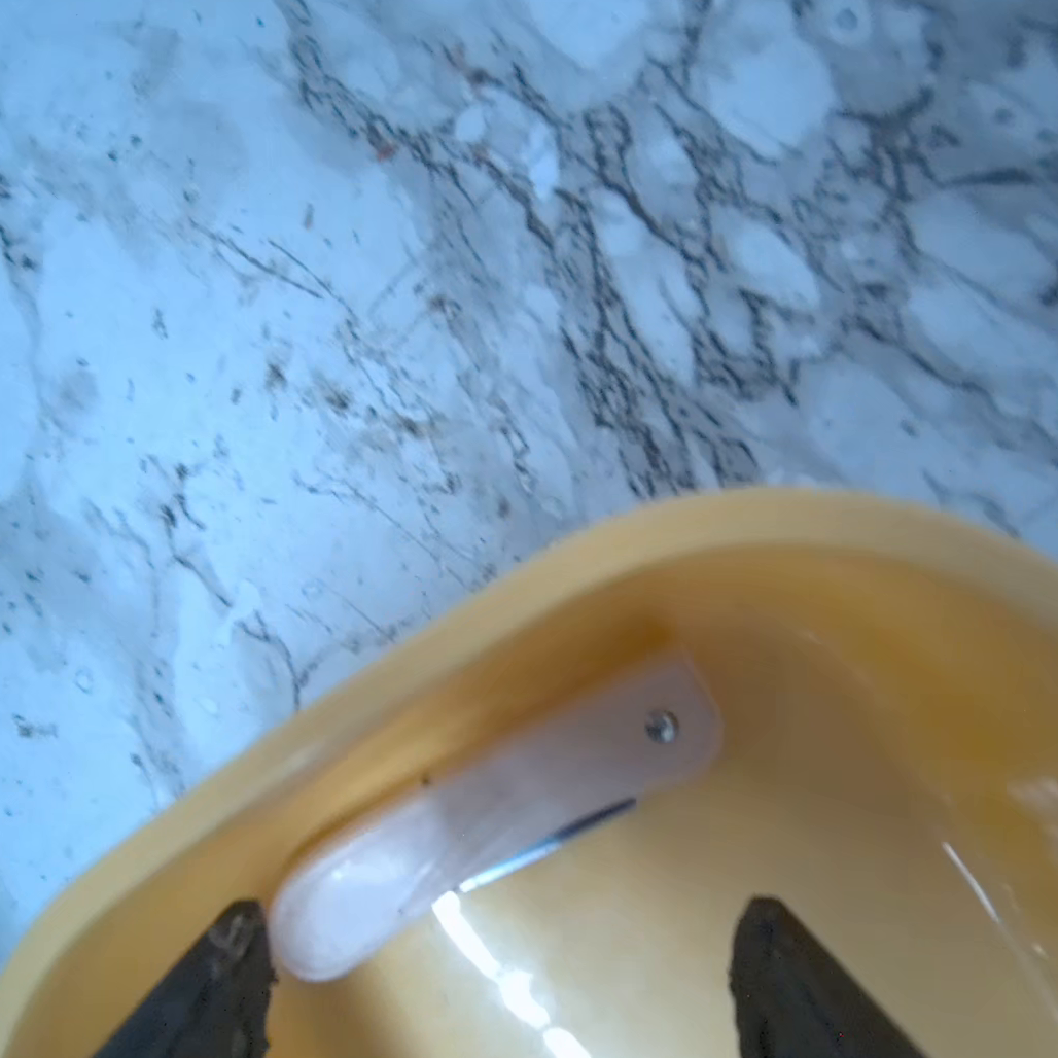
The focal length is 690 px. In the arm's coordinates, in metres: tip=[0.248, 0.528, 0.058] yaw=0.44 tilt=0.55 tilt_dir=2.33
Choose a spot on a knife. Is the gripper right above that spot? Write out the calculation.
Knife: pixel (520, 803)
Going straight down, the gripper lands at: (523, 850)
Gap right in the picture: about 0.000 m
Gap up in the picture: about 0.009 m
Picture right, in the arm's axes = (cos(yaw), sin(yaw)) = (cos(0.44), sin(0.44)) = (0.905, 0.426)
Picture up, in the arm's axes = (-sin(yaw), cos(yaw)) = (-0.426, 0.905)
Move = gap right * picture right + gap up * picture up = 0.000 * (0.905, 0.426) + 0.009 * (-0.426, 0.905) = (-0.004, 0.008) m
New position = tip + move = (0.248, 0.528) + (-0.004, 0.008) = (0.244, 0.536) m
Length of the move = sqrt((-0.004)^2 + 0.008^2) = 0.009 m
Lined up (within 0.02 m)? 0.009 < 0.02, so yes
